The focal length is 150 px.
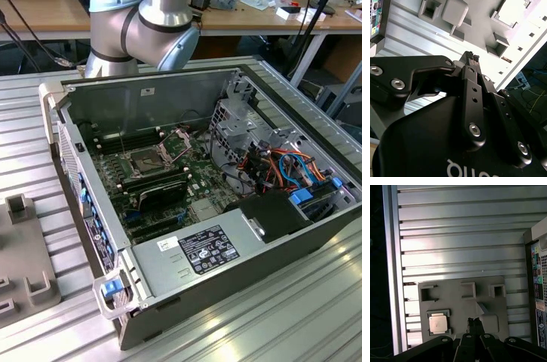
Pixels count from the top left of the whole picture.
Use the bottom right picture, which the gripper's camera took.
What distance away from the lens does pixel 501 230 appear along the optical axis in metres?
0.374

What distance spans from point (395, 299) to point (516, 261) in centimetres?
32.7

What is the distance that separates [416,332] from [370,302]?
3.390ft

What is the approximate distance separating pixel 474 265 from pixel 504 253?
0.278 feet

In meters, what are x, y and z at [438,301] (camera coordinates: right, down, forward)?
(-0.050, 0.070, 0.369)

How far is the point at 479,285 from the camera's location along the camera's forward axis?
36.9 cm

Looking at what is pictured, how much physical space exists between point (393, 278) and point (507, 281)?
0.294 meters

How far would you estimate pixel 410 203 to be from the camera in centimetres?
38.5

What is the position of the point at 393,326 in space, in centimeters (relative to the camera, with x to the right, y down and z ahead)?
(-16.4, 13.5, 37.4)

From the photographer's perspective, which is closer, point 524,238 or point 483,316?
point 483,316

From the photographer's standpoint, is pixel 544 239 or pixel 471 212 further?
pixel 471 212

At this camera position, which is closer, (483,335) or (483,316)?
(483,335)

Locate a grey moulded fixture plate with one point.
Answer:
(452, 301)

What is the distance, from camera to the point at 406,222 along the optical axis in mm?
386

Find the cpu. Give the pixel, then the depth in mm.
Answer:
(439, 323), 351 mm

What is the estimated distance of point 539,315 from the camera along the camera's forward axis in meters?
0.347

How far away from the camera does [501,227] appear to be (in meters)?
0.374

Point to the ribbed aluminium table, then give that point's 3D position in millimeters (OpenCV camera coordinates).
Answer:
(460, 229), at (5, -113, 378)

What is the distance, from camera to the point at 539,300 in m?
0.330

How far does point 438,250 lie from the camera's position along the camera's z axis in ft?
1.244
